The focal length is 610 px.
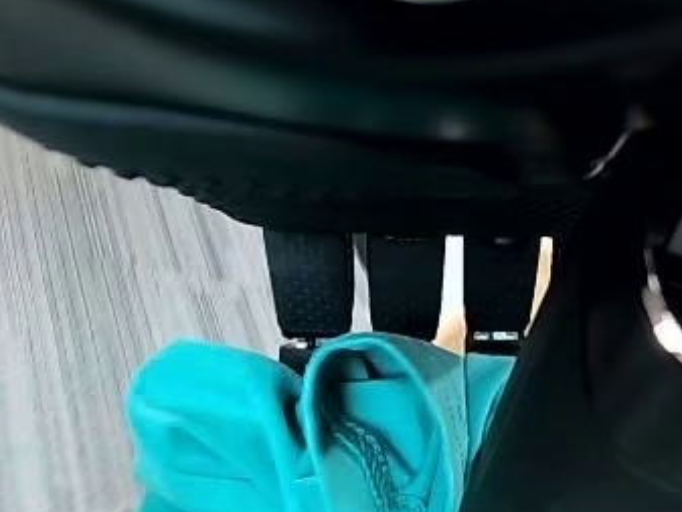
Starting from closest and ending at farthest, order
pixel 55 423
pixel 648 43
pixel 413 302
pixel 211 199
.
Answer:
pixel 648 43 → pixel 211 199 → pixel 413 302 → pixel 55 423

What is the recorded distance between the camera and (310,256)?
0.12 metres

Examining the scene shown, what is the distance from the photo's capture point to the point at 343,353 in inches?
3.89

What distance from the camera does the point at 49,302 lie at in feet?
2.73

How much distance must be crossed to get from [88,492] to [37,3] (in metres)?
0.75

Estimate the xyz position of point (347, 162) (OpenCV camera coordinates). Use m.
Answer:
(0.001, -0.008, 0.059)

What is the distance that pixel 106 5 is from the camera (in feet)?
0.16

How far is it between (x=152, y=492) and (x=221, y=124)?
8.6 cm

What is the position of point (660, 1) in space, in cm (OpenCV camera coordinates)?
(2.2, -1.8, 4.2)

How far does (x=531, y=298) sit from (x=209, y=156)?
0.08 meters

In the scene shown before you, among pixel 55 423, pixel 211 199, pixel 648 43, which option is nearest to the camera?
pixel 648 43

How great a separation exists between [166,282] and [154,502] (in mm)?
830

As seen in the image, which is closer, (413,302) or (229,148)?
(229,148)

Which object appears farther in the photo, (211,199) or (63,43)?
(211,199)

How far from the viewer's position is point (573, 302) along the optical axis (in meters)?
0.05

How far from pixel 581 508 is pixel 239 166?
0.05 meters

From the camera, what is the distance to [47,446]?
2.363 ft

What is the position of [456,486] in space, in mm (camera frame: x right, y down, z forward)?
(16, 33, 83)

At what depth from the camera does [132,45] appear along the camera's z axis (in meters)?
0.05

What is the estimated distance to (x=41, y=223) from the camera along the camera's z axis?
0.89 meters

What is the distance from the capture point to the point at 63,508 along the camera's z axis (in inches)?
26.83

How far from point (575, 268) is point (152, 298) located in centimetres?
88.9
